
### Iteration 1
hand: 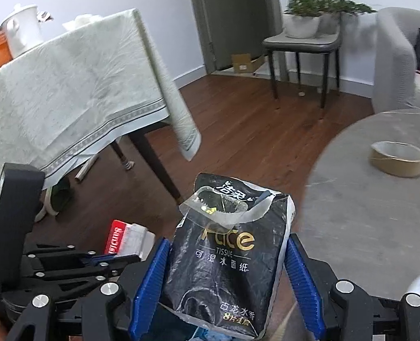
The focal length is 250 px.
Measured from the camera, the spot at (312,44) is 108 cm away.
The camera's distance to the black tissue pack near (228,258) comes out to 10 cm.
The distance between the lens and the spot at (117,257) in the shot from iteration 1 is 21 cm.
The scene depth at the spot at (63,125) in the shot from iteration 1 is 45 cm.

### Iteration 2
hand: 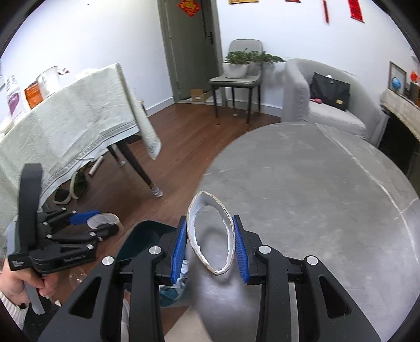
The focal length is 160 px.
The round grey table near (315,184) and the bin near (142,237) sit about 49 cm from each other.
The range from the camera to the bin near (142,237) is 46 cm.
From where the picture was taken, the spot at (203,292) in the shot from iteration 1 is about 10 cm away.
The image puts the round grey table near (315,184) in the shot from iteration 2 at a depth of 19 cm.
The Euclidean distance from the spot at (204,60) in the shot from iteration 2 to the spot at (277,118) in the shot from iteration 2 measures 160 cm.
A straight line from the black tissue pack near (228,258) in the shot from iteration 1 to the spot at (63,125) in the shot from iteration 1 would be 49 cm long.
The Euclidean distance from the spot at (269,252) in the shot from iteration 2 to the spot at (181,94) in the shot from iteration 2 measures 252 cm.
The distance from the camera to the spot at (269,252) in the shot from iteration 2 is 7 cm.
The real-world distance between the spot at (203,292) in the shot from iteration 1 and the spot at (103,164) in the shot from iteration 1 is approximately 142 cm.
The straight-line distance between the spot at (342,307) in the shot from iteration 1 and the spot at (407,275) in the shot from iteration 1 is 12 cm.
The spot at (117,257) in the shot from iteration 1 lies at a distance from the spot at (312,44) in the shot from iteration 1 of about 128 cm.
